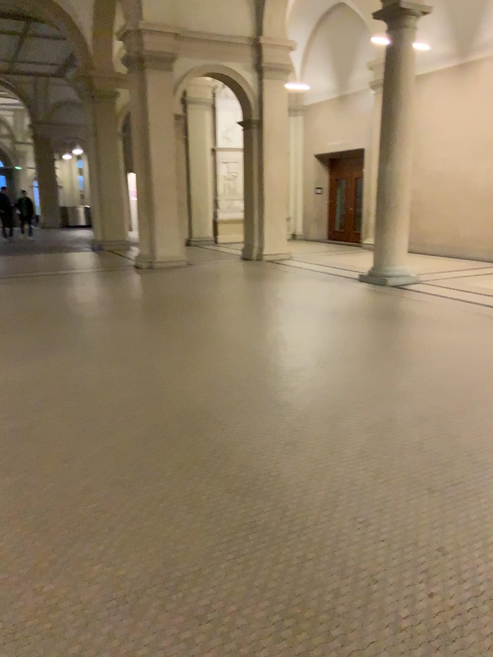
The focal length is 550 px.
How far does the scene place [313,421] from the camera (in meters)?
3.69

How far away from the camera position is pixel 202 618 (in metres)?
1.99

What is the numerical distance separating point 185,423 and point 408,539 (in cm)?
172

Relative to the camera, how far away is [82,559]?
2.31 metres

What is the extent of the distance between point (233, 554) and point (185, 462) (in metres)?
0.89

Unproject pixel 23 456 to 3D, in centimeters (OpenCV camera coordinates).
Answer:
(-132, 81, 325)

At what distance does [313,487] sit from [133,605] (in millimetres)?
1137

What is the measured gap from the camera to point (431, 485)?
9.36 ft

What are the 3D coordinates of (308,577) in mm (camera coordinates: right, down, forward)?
(251, 1026, 2184)

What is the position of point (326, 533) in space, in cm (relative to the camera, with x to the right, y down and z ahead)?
(36, 96, 246)

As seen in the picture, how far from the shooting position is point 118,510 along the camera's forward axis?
2660 mm

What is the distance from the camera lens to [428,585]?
2.13 meters

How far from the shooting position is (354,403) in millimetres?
3992

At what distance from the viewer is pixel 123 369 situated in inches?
191

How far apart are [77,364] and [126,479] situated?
2.27 m

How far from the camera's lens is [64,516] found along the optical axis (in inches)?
104

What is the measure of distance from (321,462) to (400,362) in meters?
2.08

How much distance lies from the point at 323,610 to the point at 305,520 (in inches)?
22.3
